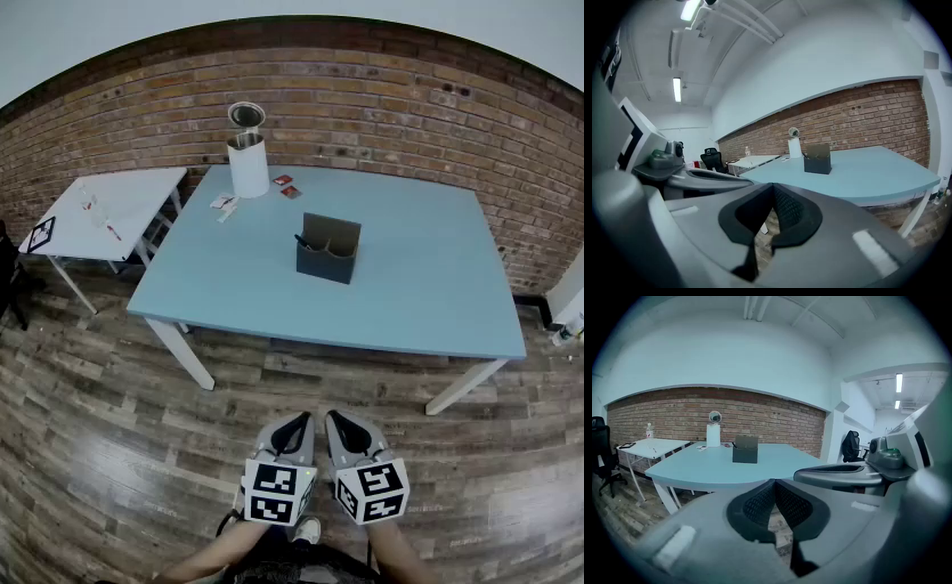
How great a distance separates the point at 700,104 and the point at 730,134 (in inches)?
102.30

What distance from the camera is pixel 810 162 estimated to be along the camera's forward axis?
0.479m

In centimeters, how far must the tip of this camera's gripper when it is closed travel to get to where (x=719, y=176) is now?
6.5

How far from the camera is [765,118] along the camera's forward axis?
1430 millimetres

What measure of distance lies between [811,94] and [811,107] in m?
0.172

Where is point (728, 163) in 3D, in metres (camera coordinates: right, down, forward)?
(-0.729, 0.345, 1.280)

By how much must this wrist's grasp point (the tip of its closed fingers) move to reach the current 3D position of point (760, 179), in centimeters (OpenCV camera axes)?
(-6.9, 18.6, 40.9)

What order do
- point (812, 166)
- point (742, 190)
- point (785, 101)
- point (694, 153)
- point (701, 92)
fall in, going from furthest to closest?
point (694, 153) > point (701, 92) > point (785, 101) > point (812, 166) > point (742, 190)

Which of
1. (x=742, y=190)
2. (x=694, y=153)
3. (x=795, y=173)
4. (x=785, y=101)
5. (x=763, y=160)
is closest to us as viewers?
(x=742, y=190)

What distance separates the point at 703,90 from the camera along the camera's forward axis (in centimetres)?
224.3

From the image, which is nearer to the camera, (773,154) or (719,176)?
(719,176)

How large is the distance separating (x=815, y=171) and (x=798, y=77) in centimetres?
103.6

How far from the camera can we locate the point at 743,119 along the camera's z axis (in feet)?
5.377

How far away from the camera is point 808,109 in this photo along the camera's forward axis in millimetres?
968

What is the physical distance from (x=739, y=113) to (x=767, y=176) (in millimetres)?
1598

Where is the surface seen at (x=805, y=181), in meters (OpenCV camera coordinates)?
(0.165, 0.199, 0.395)

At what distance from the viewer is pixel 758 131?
5.163 ft

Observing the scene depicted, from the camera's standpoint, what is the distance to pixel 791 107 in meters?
1.105

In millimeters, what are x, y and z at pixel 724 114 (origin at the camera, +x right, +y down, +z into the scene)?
(-1498, -853, 2323)

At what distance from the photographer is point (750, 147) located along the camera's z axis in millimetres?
1782

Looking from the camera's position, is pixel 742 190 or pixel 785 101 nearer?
pixel 742 190

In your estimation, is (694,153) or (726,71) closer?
(726,71)

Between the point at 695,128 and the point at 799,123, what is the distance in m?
4.140

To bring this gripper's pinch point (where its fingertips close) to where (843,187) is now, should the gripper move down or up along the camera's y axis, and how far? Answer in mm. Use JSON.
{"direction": "down", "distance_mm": 128}

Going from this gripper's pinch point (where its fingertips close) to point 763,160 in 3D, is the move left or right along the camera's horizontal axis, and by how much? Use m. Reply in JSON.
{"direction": "left", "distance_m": 0.119}

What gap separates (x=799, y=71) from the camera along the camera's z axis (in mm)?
836

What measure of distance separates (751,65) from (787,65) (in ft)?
3.037
